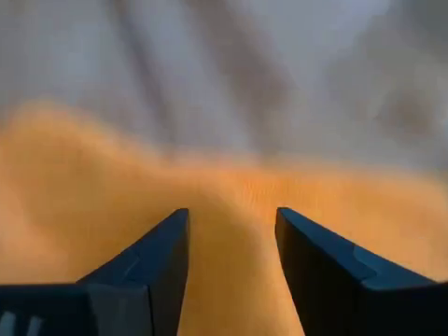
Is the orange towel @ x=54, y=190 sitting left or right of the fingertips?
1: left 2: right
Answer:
1
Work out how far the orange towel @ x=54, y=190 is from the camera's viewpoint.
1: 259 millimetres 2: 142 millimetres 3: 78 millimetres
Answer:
2
